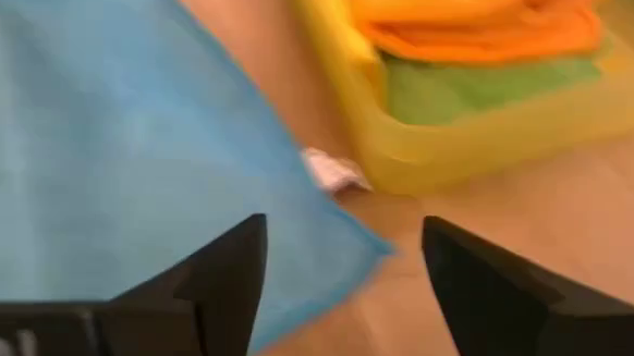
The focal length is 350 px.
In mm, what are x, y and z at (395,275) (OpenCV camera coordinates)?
(35, 44, 157)

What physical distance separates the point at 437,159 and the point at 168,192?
0.449 feet

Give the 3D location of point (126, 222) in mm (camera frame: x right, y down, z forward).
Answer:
(-98, 23, 182)

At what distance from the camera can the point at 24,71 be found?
0.243 m

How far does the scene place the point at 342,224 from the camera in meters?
0.171

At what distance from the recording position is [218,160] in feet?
0.644

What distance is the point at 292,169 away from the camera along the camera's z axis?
18.9cm

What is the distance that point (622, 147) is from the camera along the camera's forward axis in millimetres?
179

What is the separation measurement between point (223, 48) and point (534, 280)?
0.230 metres

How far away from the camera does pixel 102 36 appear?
0.255m

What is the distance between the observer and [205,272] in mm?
70

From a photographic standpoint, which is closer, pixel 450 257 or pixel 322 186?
pixel 450 257

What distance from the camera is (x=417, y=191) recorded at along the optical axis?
0.564 feet

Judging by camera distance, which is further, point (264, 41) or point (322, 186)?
point (264, 41)

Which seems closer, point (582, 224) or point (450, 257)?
point (450, 257)

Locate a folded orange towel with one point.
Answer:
[476,16]

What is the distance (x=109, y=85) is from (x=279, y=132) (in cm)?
12.4

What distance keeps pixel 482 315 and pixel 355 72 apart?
0.345 feet
